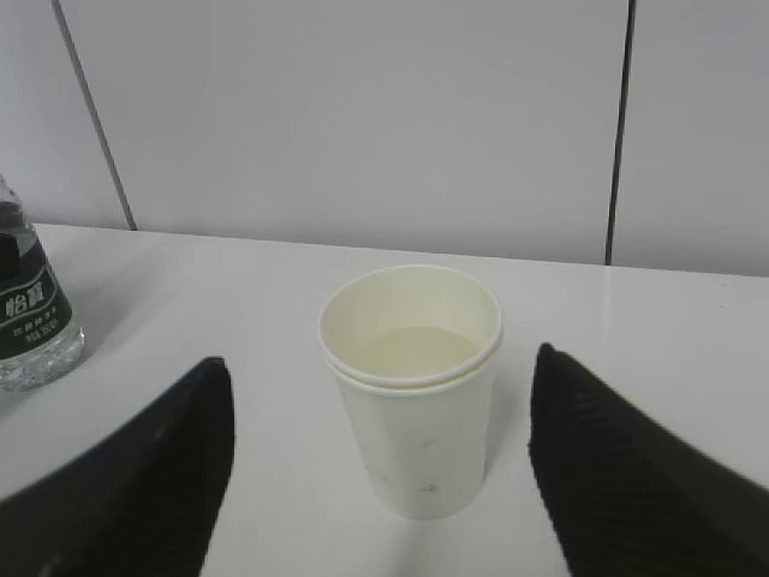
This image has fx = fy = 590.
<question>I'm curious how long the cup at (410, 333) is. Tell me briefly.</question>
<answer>Roughly 10.5 centimeters at its longest.</answer>
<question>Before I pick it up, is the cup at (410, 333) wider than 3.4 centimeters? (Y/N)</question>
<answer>Y</answer>
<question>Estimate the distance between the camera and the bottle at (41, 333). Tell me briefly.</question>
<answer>Roughly 35.0 centimeters from the viewpoint.</answer>
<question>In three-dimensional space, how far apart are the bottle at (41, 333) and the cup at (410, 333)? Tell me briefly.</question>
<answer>Looks like 22.7 centimeters.</answer>
